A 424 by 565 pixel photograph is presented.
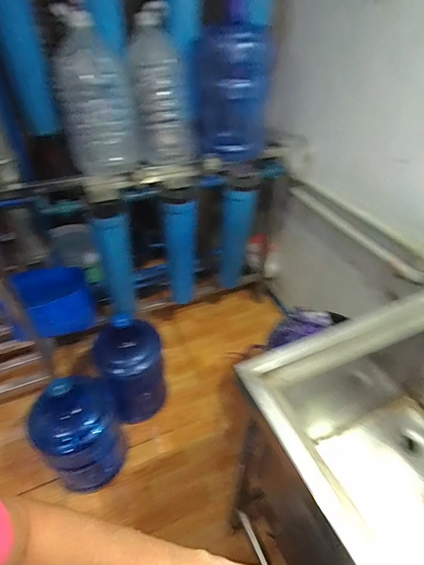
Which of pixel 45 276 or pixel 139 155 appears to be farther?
pixel 45 276

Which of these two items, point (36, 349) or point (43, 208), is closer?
point (43, 208)

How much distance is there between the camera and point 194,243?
6.497 feet

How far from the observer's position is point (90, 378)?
1.22 meters

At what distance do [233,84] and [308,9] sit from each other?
0.59m

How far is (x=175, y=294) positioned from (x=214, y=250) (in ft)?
1.12

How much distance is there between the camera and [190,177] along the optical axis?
126.9 centimetres

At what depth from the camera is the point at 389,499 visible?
82.3cm

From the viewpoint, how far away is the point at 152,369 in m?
1.24

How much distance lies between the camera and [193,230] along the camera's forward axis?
6.263 feet

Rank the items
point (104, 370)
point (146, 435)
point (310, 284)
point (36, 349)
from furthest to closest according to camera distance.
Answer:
1. point (310, 284)
2. point (36, 349)
3. point (146, 435)
4. point (104, 370)

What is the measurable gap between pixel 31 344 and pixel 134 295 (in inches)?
22.45

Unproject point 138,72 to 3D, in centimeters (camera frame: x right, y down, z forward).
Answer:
(-21.9, -62.6, 104.8)

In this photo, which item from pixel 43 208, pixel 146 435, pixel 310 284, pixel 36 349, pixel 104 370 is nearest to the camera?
pixel 43 208

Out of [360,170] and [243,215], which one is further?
[243,215]

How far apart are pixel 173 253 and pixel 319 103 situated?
3.549 feet

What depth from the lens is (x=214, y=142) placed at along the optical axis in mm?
1236

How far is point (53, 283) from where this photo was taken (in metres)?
1.57

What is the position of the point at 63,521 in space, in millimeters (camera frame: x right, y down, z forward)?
(-142, 228, 335)

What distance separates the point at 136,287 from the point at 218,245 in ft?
1.68

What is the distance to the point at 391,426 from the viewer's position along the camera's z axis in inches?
37.92

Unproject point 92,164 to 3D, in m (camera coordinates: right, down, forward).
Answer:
(-0.387, -0.382, 1.142)

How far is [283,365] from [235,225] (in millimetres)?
1310
